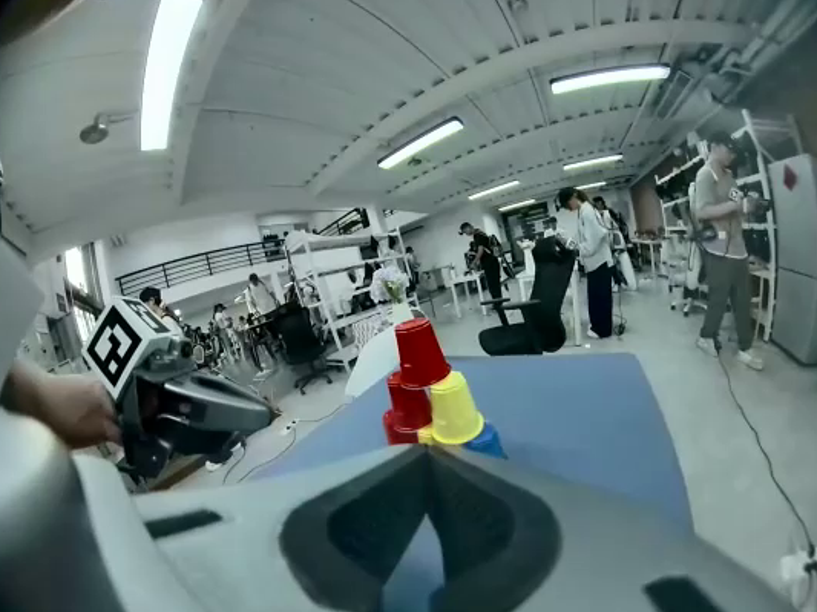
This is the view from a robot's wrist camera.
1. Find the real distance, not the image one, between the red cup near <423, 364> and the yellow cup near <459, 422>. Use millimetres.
Close to 86 mm.
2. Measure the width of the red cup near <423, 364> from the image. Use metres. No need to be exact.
Best guess: 0.05 m.
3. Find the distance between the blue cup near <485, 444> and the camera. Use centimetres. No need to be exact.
Roughly 27 cm.
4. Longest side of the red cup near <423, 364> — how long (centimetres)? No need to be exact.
close to 9 cm
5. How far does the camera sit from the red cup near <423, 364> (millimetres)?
That's 286 mm.
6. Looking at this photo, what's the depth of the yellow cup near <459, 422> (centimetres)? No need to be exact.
It's roughly 28 cm from the lens.
